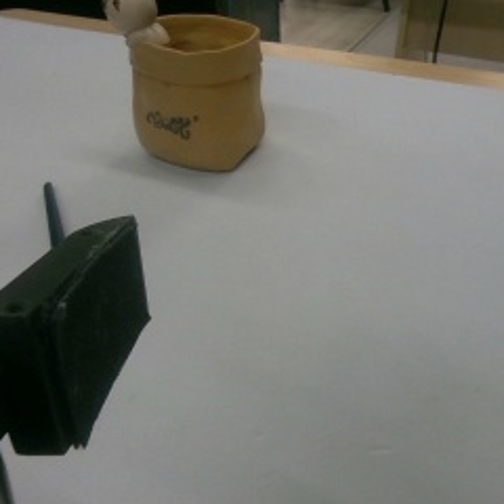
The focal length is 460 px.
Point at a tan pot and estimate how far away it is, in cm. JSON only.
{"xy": [196, 74], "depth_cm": 25.2}
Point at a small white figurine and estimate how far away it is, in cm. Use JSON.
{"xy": [141, 30], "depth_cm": 25.3}
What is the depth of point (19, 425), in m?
0.068
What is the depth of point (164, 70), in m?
0.255
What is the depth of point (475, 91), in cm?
39.4
